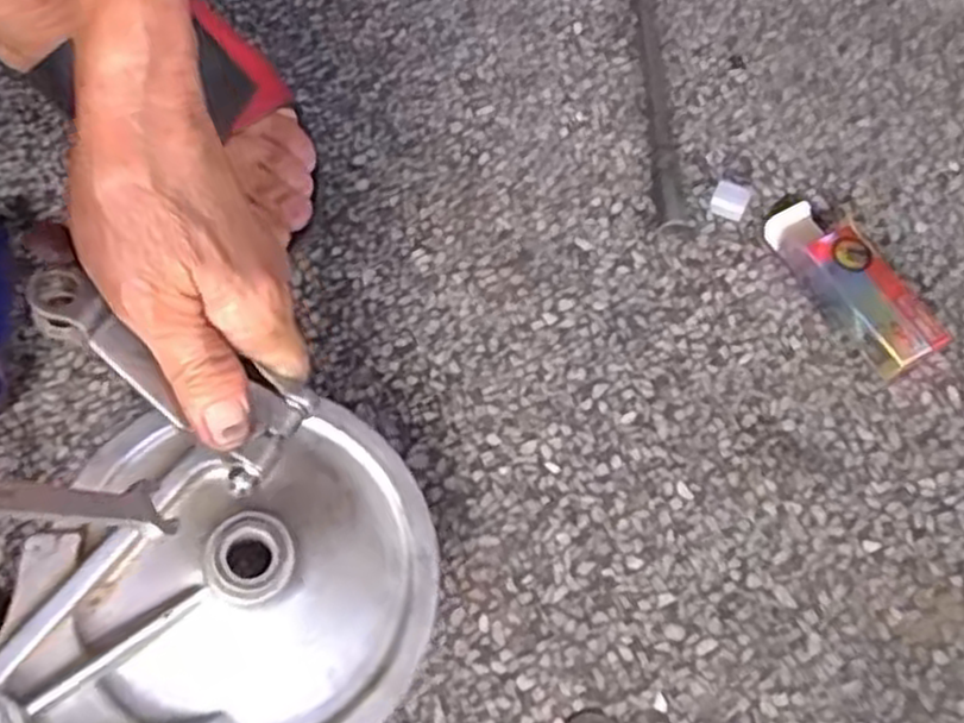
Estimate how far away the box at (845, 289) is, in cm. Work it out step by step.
Opposite edges: (781, 206), (921, 360)
True size: about 8.9 cm
Size in the image = sqrt((921 - 781)^2 + (360 - 206)^2) = 208 px
Focal length: about 910 px
Depth = focal length * true size / size in the image = 910 * 8.9 / 208 = 38.9 cm
